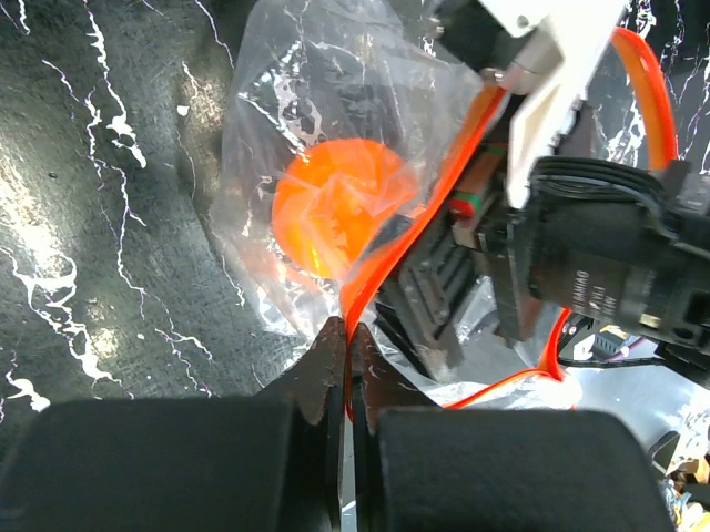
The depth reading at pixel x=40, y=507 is three centimetres.
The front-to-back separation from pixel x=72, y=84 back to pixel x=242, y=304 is eight centimetres.
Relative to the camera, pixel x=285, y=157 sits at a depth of twenty-six centimetres.
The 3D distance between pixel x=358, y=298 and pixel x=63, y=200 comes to seventeen centimetres.
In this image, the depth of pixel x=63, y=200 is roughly twenty-one centimetres.
